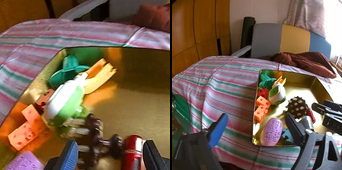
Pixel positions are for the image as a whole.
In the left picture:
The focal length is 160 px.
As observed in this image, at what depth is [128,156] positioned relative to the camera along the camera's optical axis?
0.155 metres

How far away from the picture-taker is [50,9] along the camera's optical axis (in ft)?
3.876

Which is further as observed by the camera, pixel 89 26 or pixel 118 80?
pixel 89 26

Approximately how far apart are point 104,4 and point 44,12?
1.555ft

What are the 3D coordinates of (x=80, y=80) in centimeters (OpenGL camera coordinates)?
(-0.6, 0.6, -23.6)

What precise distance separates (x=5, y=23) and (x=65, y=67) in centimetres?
88.7

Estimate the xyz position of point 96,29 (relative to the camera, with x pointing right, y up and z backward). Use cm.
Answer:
(3.1, 16.9, -46.9)

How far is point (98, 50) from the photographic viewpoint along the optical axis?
0.286 metres

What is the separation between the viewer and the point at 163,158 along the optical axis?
0.263 ft

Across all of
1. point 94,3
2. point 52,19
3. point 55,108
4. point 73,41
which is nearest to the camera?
point 55,108

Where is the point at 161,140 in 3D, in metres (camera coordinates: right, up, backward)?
(0.096, -0.071, -0.182)

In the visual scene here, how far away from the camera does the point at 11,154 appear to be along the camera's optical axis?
0.207 m

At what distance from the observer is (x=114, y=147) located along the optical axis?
17.0 centimetres

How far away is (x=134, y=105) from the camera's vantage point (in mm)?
233

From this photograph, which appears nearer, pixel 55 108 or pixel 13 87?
pixel 55 108

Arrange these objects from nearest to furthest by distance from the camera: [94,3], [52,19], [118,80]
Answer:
[118,80] < [52,19] < [94,3]

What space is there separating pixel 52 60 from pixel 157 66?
186mm

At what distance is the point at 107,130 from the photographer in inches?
8.42

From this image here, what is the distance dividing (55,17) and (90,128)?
126.2 centimetres

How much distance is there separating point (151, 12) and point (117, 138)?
14.43 inches

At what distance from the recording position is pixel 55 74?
27.9 centimetres

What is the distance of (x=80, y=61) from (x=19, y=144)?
0.189 meters

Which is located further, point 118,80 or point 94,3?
point 94,3
